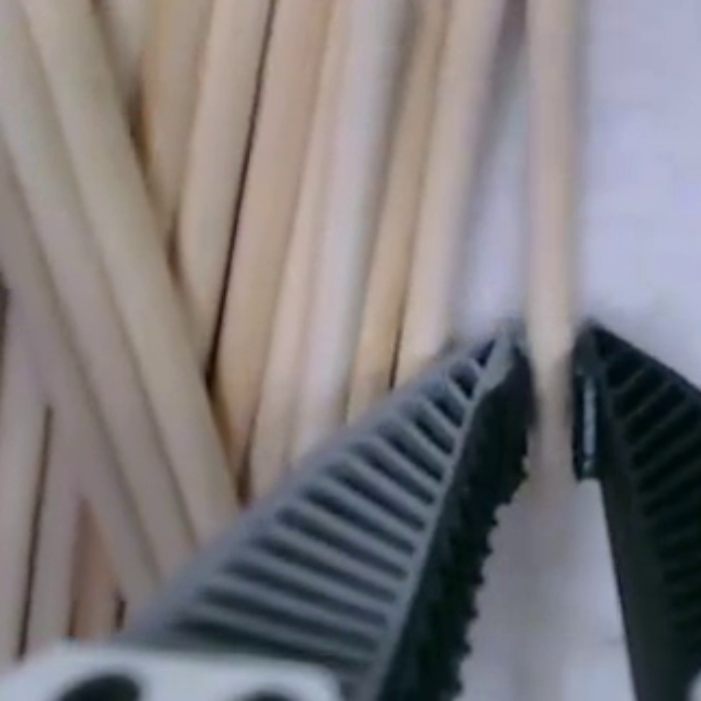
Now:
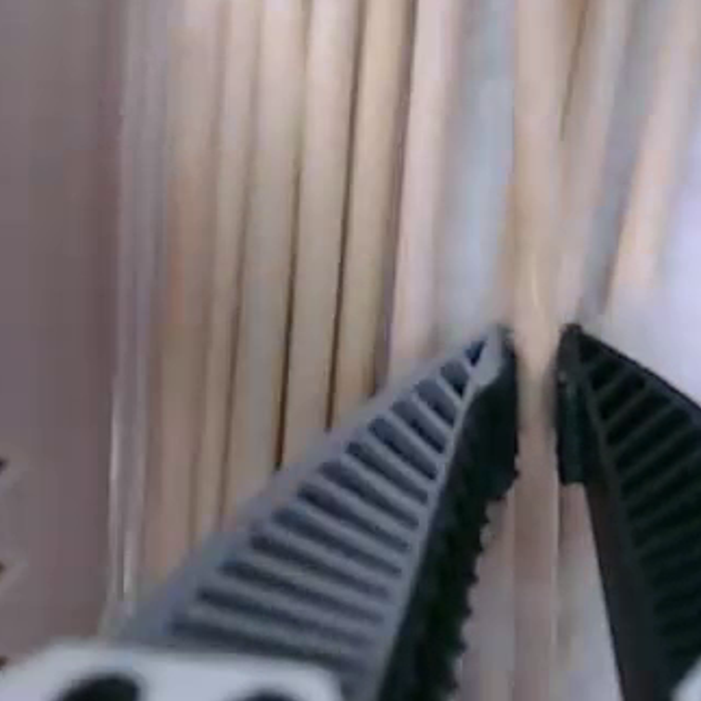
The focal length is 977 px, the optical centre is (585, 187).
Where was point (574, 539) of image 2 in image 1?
hidden
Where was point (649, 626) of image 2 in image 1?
on the gripper
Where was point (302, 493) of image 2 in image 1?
on the gripper
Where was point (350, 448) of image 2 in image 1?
on the gripper
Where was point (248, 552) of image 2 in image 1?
on the gripper
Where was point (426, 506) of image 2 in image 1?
on the gripper
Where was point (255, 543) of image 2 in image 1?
on the gripper
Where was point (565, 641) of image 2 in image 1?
out of view
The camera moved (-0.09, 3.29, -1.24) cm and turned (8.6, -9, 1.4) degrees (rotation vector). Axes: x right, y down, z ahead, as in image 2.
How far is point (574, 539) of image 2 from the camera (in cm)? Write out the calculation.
Match in image 1: hidden, so can't triangulate
Estimated depth ~ 13.3 cm
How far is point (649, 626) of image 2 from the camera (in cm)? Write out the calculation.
Match in image 1: it moves with the camera, so can't triangulate
Estimated depth ~ 8.4 cm
